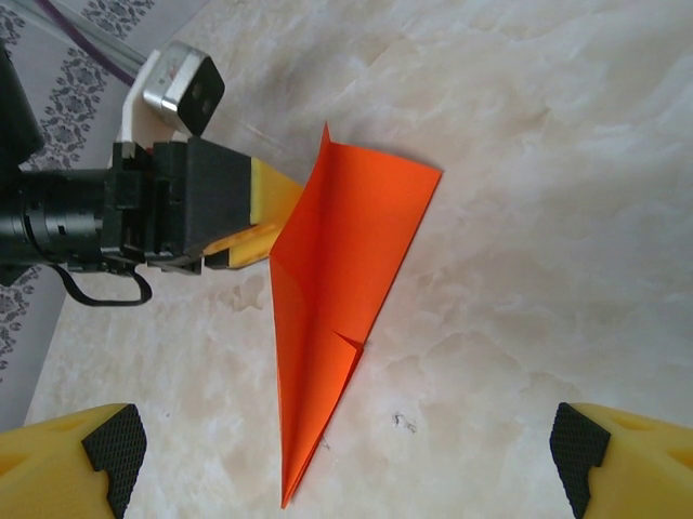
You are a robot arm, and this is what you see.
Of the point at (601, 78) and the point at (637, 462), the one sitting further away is the point at (601, 78).
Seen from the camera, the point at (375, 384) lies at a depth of 21.5 centimetres.
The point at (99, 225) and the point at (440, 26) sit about 22.9 centimetres from each other.
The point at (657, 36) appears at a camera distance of 16.9 centimetres.
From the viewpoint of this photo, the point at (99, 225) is 22.9 centimetres away.
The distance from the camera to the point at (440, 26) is 25.7 centimetres.
